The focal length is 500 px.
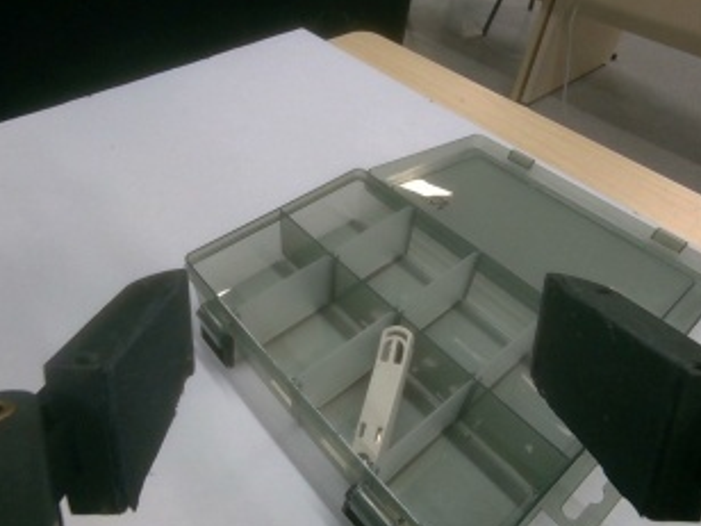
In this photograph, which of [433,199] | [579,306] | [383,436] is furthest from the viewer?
[433,199]

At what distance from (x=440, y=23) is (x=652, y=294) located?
2156 millimetres

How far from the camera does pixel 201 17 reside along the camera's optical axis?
0.576m

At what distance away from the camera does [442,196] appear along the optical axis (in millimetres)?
356

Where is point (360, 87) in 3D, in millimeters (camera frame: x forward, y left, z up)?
(471, -9, 166)

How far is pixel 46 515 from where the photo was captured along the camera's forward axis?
0.043m

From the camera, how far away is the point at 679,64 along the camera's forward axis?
77.62 inches

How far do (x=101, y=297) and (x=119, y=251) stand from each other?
38mm

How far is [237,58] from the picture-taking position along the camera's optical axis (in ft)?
1.624

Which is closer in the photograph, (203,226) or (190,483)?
(190,483)

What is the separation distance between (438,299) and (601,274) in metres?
0.123

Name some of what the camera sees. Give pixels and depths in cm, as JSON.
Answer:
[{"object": "small white slotted strip", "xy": [385, 388], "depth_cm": 22.8}]

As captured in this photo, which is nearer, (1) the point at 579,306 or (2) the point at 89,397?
(2) the point at 89,397

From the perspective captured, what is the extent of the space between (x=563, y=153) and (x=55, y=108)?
45.0 cm

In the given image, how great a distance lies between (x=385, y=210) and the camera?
0.330m

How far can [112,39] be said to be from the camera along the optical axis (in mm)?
514

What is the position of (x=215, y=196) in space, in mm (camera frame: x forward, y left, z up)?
(353, 98, 48)

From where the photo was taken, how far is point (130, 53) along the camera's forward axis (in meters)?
0.536
